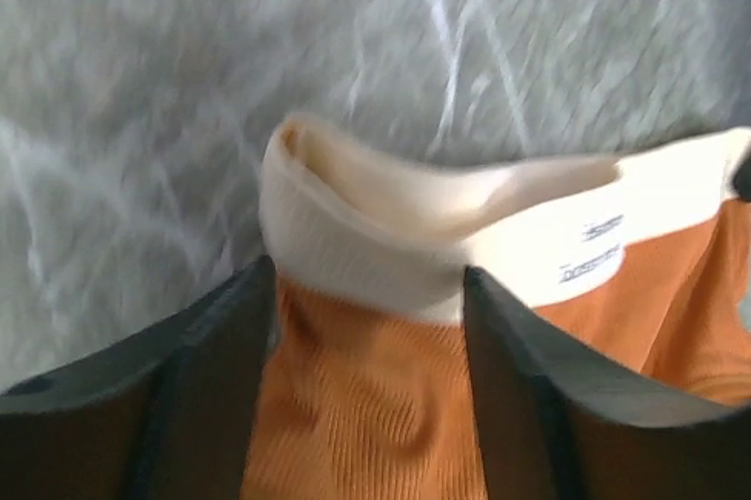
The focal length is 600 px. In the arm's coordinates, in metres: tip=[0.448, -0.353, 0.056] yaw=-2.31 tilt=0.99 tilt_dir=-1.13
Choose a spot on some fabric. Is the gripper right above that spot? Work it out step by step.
Fabric: at (367, 282)
Going straight down, the gripper lands at: (331, 269)
Gap right in the image ≈ 0.010 m
Gap up in the image ≈ -0.004 m
Image right, in the arm's axes = (cos(yaw), sin(yaw)) = (cos(-2.31), sin(-2.31)) = (-0.674, -0.739)
Image up, in the arm's axes = (-sin(yaw), cos(yaw)) = (0.739, -0.674)
Move = gap right · image right + gap up · image up = 0.010 · (-0.674, -0.739) + (-0.004) · (0.739, -0.674) = (-0.010, -0.005) m
Goal = tip + move = (0.448, -0.353) + (-0.010, -0.005) = (0.438, -0.358) m
Distance to move = √((-0.010)² + (-0.005)²) = 0.011 m
Lined up (within 0.02 m)? 0.011 < 0.02, so yes
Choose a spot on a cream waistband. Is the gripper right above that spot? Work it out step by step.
Cream waistband: at (370, 228)
Going straight down, the gripper lands at: (331, 269)
Gap right in the image ≈ 0.008 m
Gap up in the image ≈ 0.011 m
Image right, in the arm's axes = (cos(yaw), sin(yaw)) = (cos(-2.31), sin(-2.31)) = (-0.674, -0.739)
Image up, in the arm's axes = (-sin(yaw), cos(yaw)) = (0.739, -0.674)
Move = gap right · image right + gap up · image up = 0.008 · (-0.674, -0.739) + 0.011 · (0.739, -0.674) = (0.003, -0.013) m
Goal = tip + move = (0.448, -0.353) + (0.003, -0.013) = (0.451, -0.366) m
Distance to move = √(0.003² + (-0.013)²) = 0.013 m
Lined up (within 0.02 m)? 0.013 < 0.02, so yes
